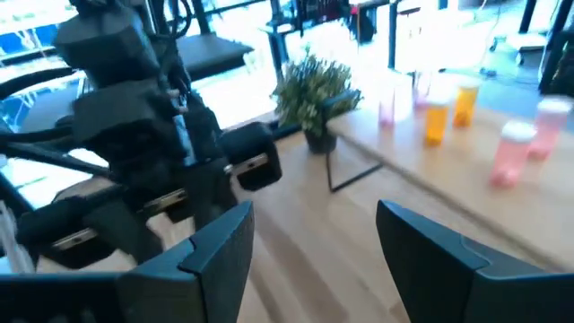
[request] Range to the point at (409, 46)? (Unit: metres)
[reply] Roughly 3.643 m.
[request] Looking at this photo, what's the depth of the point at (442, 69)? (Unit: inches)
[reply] Roughly 120.7 in.
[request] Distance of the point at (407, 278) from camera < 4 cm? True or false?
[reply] False.
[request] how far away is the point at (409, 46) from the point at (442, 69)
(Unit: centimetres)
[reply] Roughly 75.8 cm.
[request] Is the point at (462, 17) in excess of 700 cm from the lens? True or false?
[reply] False.
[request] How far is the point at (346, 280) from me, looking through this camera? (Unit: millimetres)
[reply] Roughly 402 mm.
